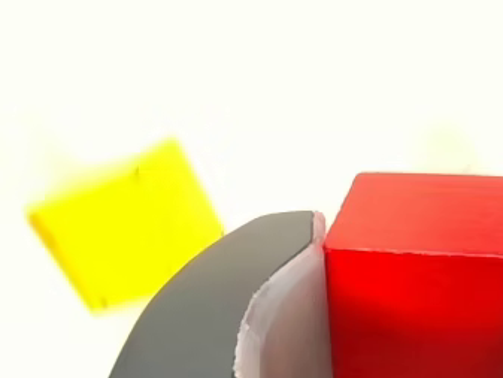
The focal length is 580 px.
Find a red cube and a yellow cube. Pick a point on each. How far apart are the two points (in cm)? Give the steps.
Red cube: at (418, 290), depth: about 10.9 cm
Yellow cube: at (127, 227), depth: about 17.8 cm
Difference across the image: about 8.0 cm
Depth difference = 17.8 - 10.9 = 6.9 cm
Straight-line distance = sqrt(difference across the image^2 + depth difference^2) = sqrt(8.0^2 + 6.9^2) = 10.6 cm
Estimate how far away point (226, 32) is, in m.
0.181
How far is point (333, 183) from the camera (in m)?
0.200
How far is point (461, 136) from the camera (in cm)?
18.5
